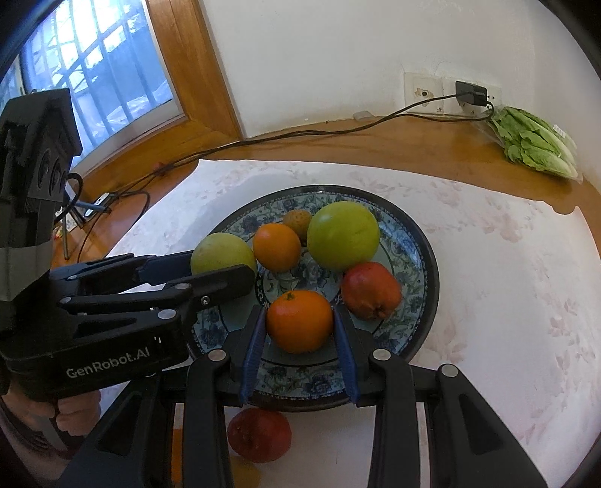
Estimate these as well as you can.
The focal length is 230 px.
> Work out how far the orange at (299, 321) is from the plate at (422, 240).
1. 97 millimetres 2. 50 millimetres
1
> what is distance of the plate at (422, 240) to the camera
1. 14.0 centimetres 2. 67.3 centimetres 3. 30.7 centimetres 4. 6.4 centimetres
1
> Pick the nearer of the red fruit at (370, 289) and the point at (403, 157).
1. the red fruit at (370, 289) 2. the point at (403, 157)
1
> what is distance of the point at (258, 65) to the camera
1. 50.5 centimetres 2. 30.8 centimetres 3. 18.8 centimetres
2
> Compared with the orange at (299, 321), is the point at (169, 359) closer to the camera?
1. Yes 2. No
1
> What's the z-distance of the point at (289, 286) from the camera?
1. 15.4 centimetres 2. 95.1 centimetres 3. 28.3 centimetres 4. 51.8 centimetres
1
